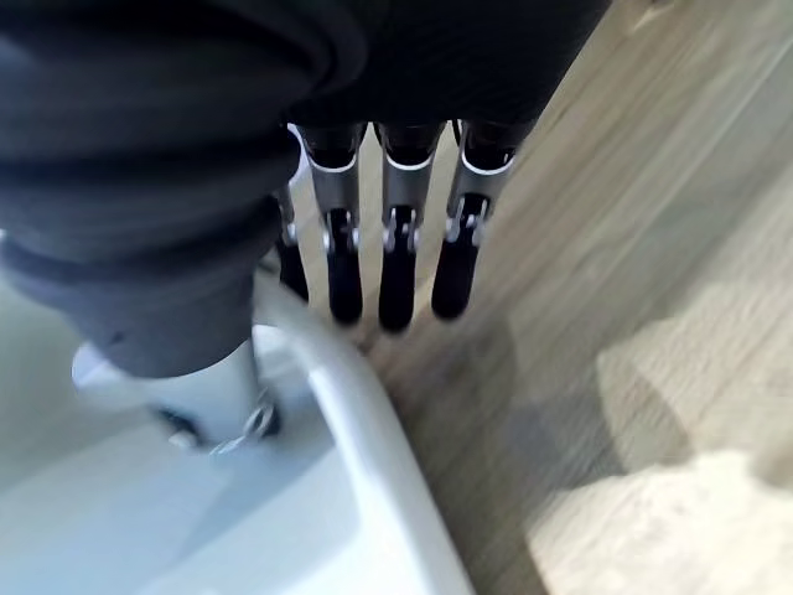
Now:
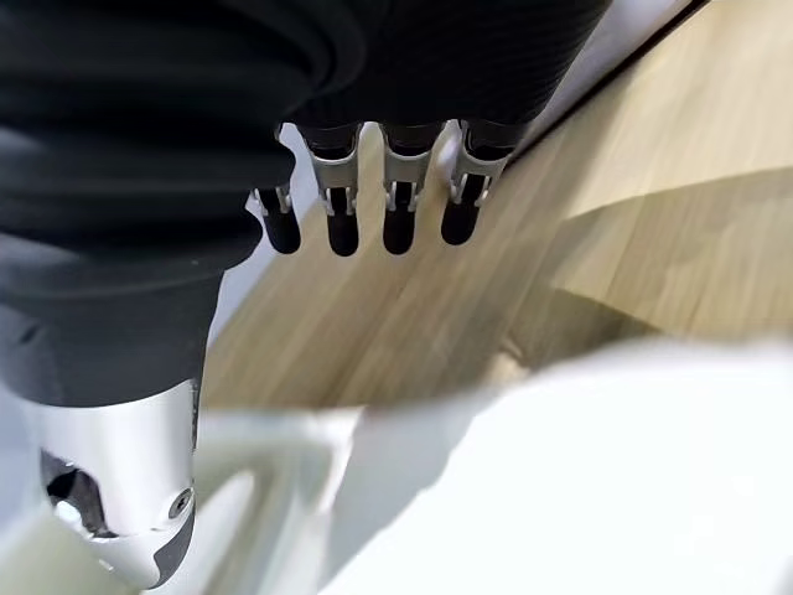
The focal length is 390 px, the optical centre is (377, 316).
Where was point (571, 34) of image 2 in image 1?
on the gripper
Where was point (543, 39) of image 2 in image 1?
on the gripper
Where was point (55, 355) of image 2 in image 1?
on the gripper
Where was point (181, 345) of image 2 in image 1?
on the gripper
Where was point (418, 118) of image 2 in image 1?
on the gripper
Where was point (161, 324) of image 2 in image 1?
on the gripper
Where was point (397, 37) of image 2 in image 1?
on the gripper
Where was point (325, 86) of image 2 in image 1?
on the gripper
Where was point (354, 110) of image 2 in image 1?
on the gripper
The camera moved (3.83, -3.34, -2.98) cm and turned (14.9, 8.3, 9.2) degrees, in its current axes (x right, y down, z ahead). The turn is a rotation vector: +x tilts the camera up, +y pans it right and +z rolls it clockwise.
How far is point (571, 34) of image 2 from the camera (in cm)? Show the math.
Same point in image 1: it moves with the camera, so can't triangulate
Depth: about 6.3 cm
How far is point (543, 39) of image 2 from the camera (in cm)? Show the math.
Same point in image 1: it moves with the camera, so can't triangulate
Depth: about 6.2 cm
